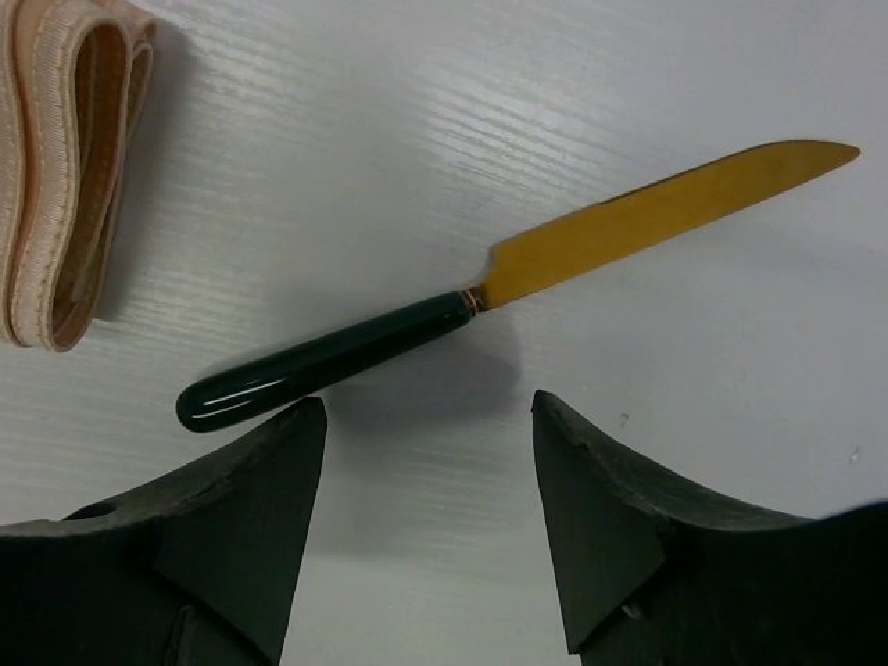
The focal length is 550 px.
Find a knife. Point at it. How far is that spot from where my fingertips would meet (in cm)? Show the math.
Where the fingertips would meet: pixel (427, 408), depth ≈ 14.9 cm
Knife: pixel (600, 235), depth ≈ 15.1 cm
Forward = object depth - fingertip depth = 15.1 - 14.9 = 0.2 cm
Right of the fingertips ≈ 4.7 cm
Down from the fingertips ≈ -4.7 cm
Straight-line distance = √(forward² + right² + down²) = √(0.2² + 4.7² + (-4.7)²) = 6.6 cm
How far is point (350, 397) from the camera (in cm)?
15.8
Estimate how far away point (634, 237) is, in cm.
15.2
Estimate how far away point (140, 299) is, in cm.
13.9
